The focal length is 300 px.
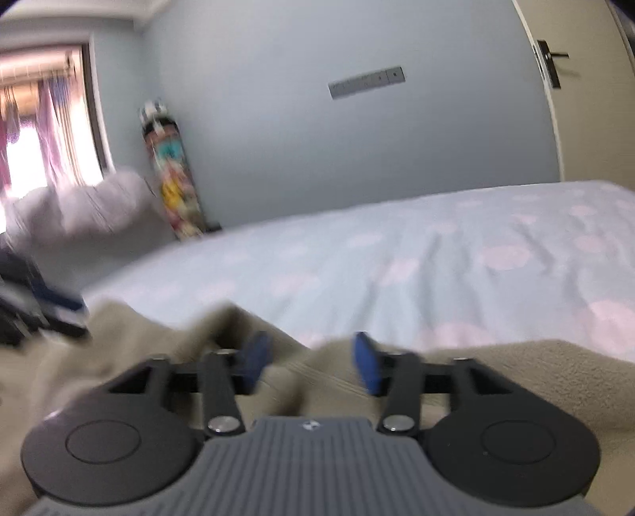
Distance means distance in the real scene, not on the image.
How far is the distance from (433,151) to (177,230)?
1.731 metres

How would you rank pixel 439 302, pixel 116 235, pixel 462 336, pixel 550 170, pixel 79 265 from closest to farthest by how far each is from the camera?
pixel 462 336 → pixel 439 302 → pixel 550 170 → pixel 79 265 → pixel 116 235

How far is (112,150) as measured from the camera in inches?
62.76

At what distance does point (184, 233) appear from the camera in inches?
77.35

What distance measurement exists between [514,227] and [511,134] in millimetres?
1111

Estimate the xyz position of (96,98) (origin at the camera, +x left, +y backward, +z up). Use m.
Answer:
(1.572, -1.434, 1.200)

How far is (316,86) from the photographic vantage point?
1425 millimetres

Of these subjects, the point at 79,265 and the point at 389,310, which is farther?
the point at 79,265

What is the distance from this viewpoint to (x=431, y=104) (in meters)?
1.215

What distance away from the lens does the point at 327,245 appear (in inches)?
19.76

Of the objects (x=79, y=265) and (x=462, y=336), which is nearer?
(x=462, y=336)

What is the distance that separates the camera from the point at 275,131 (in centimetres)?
162.3

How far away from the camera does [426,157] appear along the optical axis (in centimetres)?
132.7

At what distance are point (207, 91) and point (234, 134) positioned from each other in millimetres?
392

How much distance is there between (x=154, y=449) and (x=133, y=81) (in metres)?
2.547

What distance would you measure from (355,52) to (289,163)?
755mm

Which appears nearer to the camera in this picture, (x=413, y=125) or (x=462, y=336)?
(x=462, y=336)

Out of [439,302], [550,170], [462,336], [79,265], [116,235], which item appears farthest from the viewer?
[116,235]

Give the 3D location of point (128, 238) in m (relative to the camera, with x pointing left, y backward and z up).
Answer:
(1.245, -1.698, 0.184)

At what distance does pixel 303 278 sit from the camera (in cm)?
38.5

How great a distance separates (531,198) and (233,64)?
181.6 cm

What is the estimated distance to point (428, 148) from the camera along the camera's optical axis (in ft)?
4.283

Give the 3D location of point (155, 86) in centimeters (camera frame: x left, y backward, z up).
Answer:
(125.2, -176.1, 140.0)
